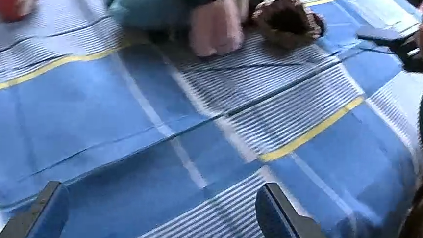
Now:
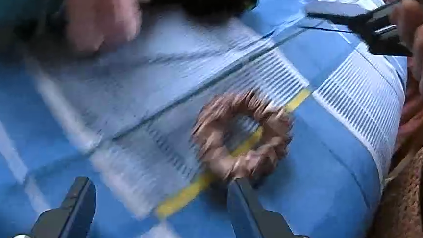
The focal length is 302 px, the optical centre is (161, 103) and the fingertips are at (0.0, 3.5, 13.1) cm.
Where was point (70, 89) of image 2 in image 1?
[194, 79]
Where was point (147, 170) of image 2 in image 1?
[252, 134]
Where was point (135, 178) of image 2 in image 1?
[245, 138]
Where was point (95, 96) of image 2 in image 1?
[213, 85]
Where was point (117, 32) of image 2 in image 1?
[228, 44]
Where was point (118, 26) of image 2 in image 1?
[229, 40]
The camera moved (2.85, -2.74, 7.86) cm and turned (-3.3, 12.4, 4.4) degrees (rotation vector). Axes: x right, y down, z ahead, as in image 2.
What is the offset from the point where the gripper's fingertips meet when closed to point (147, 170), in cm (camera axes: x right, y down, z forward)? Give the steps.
Match in image 1: (252, 134)
Lens distortion: small
With the camera's turn undone = (252, 134) rotated by (3.3, -12.4, -4.4) degrees = (185, 111)
Disparity in y = 111 - 170 = -59 px
Pixels from centre = 111 - 103 = 8 px
Depth = (focal length · move down - pixels from centre · move ahead) / disparity = (302 · (-2.74) - 8 · 7.86) / (-59) = (-827.48 - 62.88) / (-59) = -890.36 / (-59) = 15.1 cm
Right of the camera = (x - centre x) · depth / focal length = (147 - 161) · 15.1 / 302 = -0.7 cm
Down from the camera = (y - centre y) · depth / focal length = (170 - 103) · 15.1 / 302 = 3.3 cm
From the fingertips = (right, down, depth) - fingertips = (-0.7, 3.3, 15.1) - (0.0, 3.5, 13.1) = (-0.7, -0.2, 2.0) cm
Would the fingertips close on that exact spot? no
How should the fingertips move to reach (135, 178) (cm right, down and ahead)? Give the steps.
Match in image 1: (245, 138)
Lens distortion: small
With the camera's turn undone = (245, 138) rotated by (3.3, -12.4, -4.4) degrees = (179, 116)
Disparity in y = 116 - 178 = -62 px
Pixels from centre = 116 - 103 = 13 px
Depth = (focal length · move down - pixels from centre · move ahead) / disparity = (302 · (-2.74) - 13 · 7.86) / (-62) = (-827.48 - 102.18) / (-62) = -929.66 / (-62) = 15.0 cm
Right of the camera = (x - centre x) · depth / focal length = (135 - 161) · 15.0 / 302 = -1.3 cm
Down from the camera = (y - centre y) · depth / focal length = (178 - 103) · 15.0 / 302 = 3.7 cm
From the fingertips = (right, down, depth) - fingertips = (-1.3, 3.7, 15.0) - (0.0, 3.5, 13.1) = (-1.3, 0.2, 1.9) cm
Would the fingertips close on that exact spot? no
